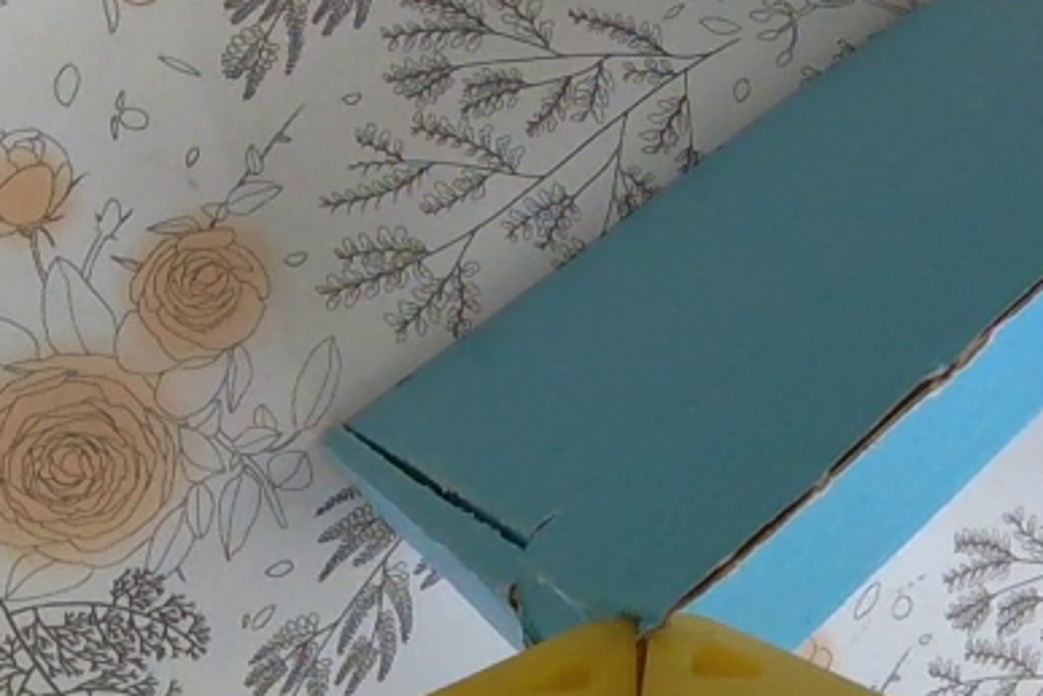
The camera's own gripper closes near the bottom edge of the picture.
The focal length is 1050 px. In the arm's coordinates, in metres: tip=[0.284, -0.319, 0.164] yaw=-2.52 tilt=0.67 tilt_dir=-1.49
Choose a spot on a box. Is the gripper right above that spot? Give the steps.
Box: pixel (720, 416)
Spot straight below the gripper: (552, 618)
Error right in the picture ≈ 0.019 m
Error up in the picture ≈ 0.022 m
Picture right, in the arm's axes = (cos(yaw), sin(yaw)) = (cos(-2.52), sin(-2.52)) = (-0.813, -0.582)
Picture up, in the arm's axes = (-sin(yaw), cos(yaw)) = (0.582, -0.813)
Move = error right × picture right + error up × picture up = 0.019 × (-0.813, -0.582) + 0.022 × (0.582, -0.813) = (-0.003, -0.029) m
Target = tip + move = (0.284, -0.319) + (-0.003, -0.029) = (0.281, -0.348) m
Distance to move = √((-0.003)² + (-0.029)²) = 0.029 m
Lined up (within 0.02 m)? 0.029 ≥ 0.02, so no
